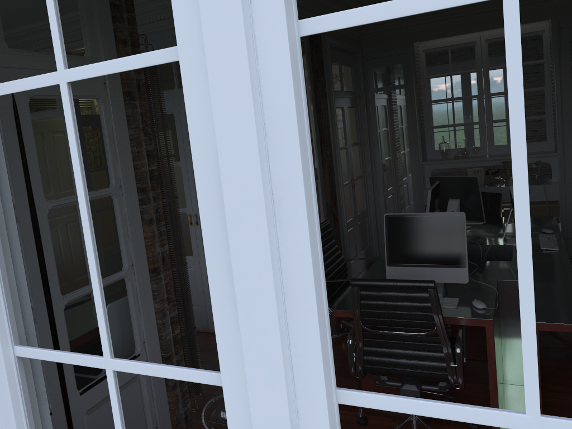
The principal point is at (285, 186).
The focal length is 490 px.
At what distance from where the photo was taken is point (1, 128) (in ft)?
6.48

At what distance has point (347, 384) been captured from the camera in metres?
3.45

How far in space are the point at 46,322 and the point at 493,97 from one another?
18.2 ft

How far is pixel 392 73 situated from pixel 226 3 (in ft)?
18.9

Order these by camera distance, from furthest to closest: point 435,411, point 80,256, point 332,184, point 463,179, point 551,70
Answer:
1. point 551,70
2. point 332,184
3. point 463,179
4. point 80,256
5. point 435,411

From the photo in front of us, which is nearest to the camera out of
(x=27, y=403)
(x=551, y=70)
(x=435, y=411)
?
(x=435, y=411)

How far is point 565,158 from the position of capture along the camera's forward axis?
5485 mm

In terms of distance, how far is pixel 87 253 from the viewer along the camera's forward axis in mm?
930

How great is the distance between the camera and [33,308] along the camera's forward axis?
2055 millimetres

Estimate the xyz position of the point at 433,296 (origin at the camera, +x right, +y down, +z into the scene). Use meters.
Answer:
(0.71, 0.52, 2.36)

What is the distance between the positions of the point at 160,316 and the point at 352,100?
397 cm

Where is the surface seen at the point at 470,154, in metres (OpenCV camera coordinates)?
(2.31, -0.41, 6.20)

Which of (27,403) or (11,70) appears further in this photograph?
(11,70)

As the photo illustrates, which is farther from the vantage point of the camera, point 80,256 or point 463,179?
point 463,179

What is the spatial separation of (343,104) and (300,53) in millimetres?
5055

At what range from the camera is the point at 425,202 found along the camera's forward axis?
6.20 meters

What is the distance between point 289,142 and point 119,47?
2151mm

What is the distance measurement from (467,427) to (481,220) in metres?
2.00

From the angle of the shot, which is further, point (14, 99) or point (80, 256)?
point (80, 256)

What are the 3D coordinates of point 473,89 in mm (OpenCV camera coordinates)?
(2310, -1198, 6097)

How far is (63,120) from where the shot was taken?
2.25 metres

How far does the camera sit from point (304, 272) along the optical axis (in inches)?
28.3

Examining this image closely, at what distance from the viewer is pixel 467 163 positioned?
20.0ft
